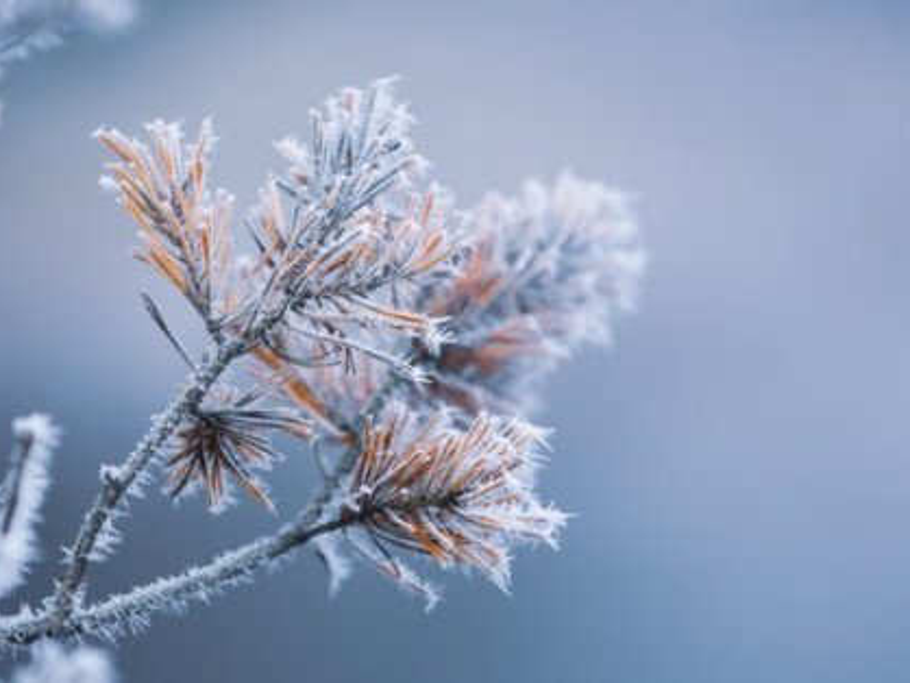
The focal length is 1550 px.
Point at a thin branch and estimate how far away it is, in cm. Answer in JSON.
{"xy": [144, 457], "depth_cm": 36.0}
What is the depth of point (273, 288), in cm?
36.1
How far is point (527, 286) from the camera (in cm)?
46.0
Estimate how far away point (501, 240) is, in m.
0.459
